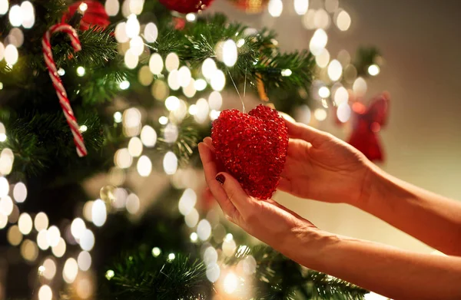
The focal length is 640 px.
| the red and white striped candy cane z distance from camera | 64 cm |
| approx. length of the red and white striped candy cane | 13 cm |
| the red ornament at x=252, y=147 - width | 8 cm |
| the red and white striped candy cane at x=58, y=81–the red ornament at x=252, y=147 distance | 22 cm |
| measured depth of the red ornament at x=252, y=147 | 70 cm |
